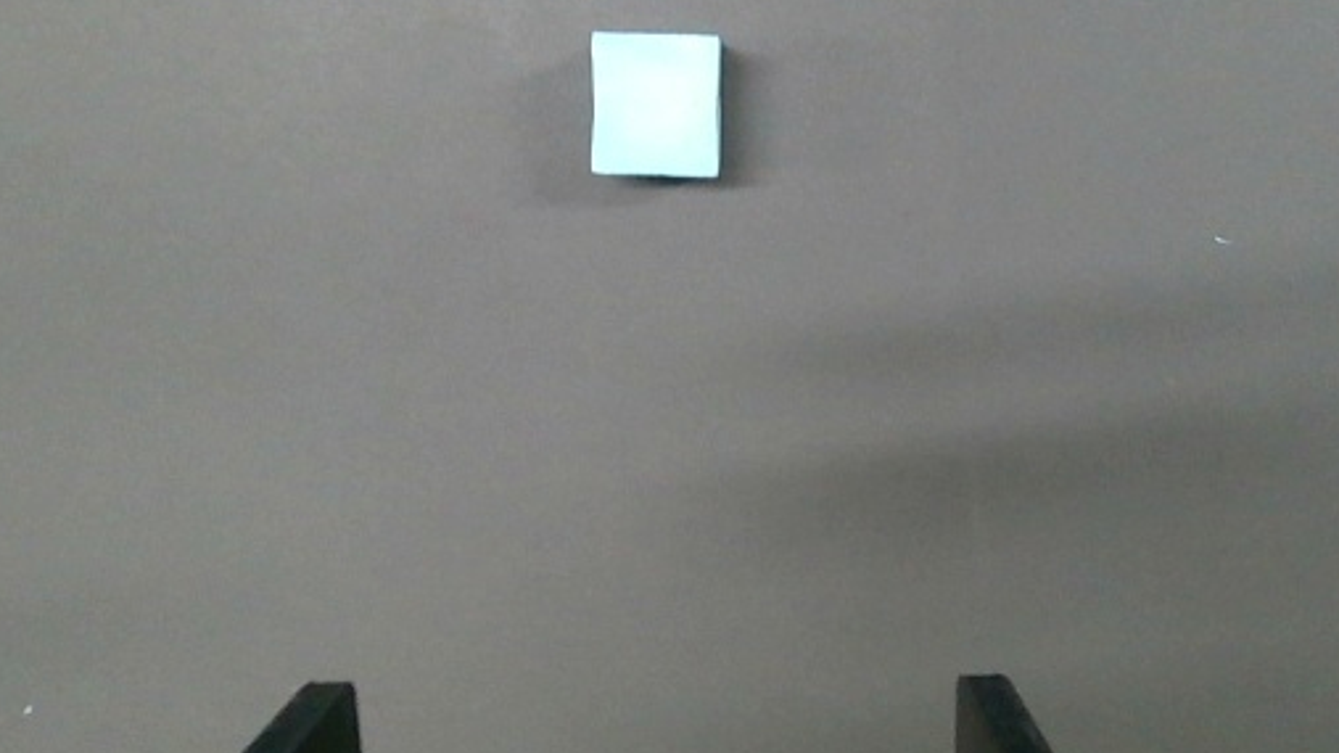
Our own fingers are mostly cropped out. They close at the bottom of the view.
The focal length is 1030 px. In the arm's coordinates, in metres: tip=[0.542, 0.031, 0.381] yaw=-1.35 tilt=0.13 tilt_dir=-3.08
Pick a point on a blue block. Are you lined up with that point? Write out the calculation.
Blue block: at (656, 80)
Going straight down, the gripper lands at: (721, 319)
Error right in the picture ≈ -0.026 m
Error up in the picture ≈ 0.118 m
Picture right, in the arm's axes = (cos(yaw), sin(yaw)) = (cos(-1.35), sin(-1.35)) = (0.219, -0.976)
Picture up, in the arm's axes = (-sin(yaw), cos(yaw)) = (0.976, 0.219)
Move = error right × picture right + error up × picture up = -0.026 × (0.219, -0.976) + 0.118 × (0.976, 0.219) = (0.109, 0.051) m
Target = tip + move = (0.542, 0.031) + (0.109, 0.051) = (0.651, 0.082) m
Distance to move = √(0.109² + 0.051²) = 0.120 m
Lined up (within 0.02 m)? 0.120 ≥ 0.02, so no
